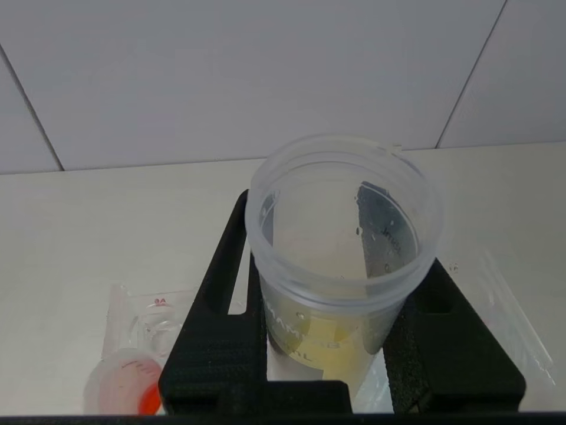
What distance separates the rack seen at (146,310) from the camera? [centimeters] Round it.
29 cm
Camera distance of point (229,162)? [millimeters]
401 mm
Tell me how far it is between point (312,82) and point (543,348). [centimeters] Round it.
29 cm
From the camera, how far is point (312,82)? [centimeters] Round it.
34 cm
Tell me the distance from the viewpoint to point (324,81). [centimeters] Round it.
35 cm
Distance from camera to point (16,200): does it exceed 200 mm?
Yes
